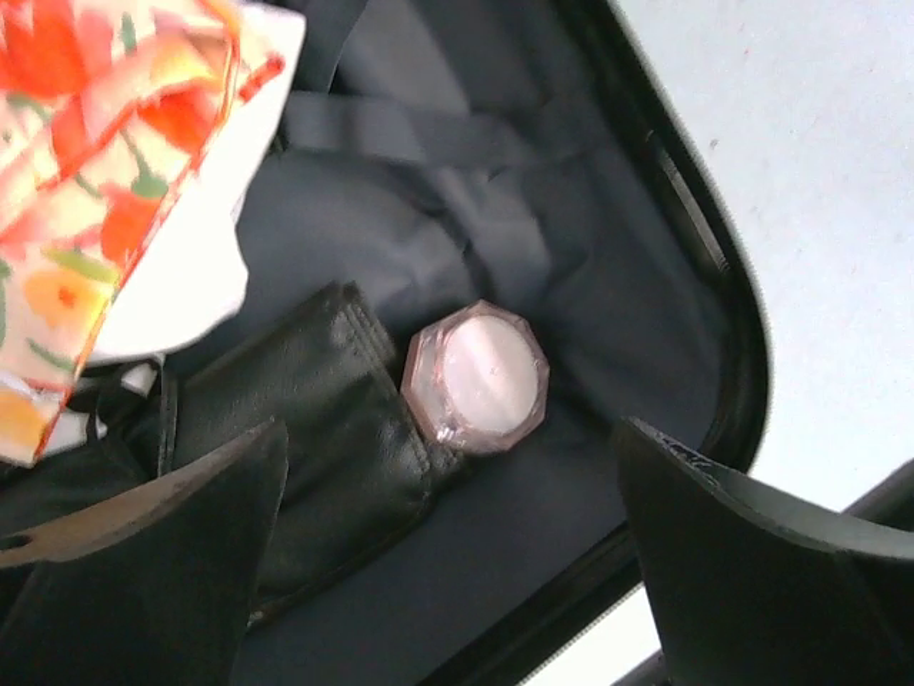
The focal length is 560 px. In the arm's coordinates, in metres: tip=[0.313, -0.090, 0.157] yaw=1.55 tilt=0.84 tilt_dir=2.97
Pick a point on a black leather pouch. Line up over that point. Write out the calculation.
Black leather pouch: at (314, 458)
Spot straight below the gripper: (421, 375)
Offset right in the picture ~ -0.048 m
Offset up in the picture ~ -0.038 m
Picture right, in the arm's axes = (cos(yaw), sin(yaw)) = (cos(1.55), sin(1.55)) = (0.021, 1.000)
Picture up, in the arm's axes = (-sin(yaw), cos(yaw)) = (-1.000, 0.021)
Move = offset right * picture right + offset up * picture up = -0.048 * (0.021, 1.000) + (-0.038) * (-1.000, 0.021) = (0.037, -0.049) m
New position = tip + move = (0.313, -0.090) + (0.037, -0.049) = (0.350, -0.139) m
Distance to move = sqrt(0.037**2 + (-0.049)**2) = 0.061 m
Lined up already (within 0.02 m)? 0.061 >= 0.02, so no
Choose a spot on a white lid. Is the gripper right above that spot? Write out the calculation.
White lid: at (476, 373)
Spot straight below the gripper: (421, 375)
Offset right in the picture ~ 0.024 m
Offset up in the picture ~ -0.001 m
Picture right, in the arm's axes = (cos(yaw), sin(yaw)) = (cos(1.55), sin(1.55)) = (0.021, 1.000)
Picture up, in the arm's axes = (-sin(yaw), cos(yaw)) = (-1.000, 0.021)
Move = offset right * picture right + offset up * picture up = 0.024 * (0.021, 1.000) + (-0.001) * (-1.000, 0.021) = (0.002, 0.024) m
New position = tip + move = (0.313, -0.090) + (0.002, 0.024) = (0.315, -0.066) m
Distance to move = sqrt(0.002**2 + 0.024**2) = 0.024 m
Lined up (within 0.02 m)? 0.024 >= 0.02, so no
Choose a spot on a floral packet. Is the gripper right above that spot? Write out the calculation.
Floral packet: at (114, 170)
Spot straight below the gripper: (421, 375)
Offset right in the picture ~ -0.099 m
Offset up in the picture ~ 0.071 m
Picture right, in the arm's axes = (cos(yaw), sin(yaw)) = (cos(1.55), sin(1.55)) = (0.021, 1.000)
Picture up, in the arm's axes = (-sin(yaw), cos(yaw)) = (-1.000, 0.021)
Move = offset right * picture right + offset up * picture up = -0.099 * (0.021, 1.000) + 0.071 * (-1.000, 0.021) = (-0.073, -0.098) m
New position = tip + move = (0.313, -0.090) + (-0.073, -0.098) = (0.240, -0.188) m
Distance to move = sqrt((-0.073)**2 + (-0.098)**2) = 0.122 m
Lined up (within 0.02 m)? 0.122 >= 0.02, so no
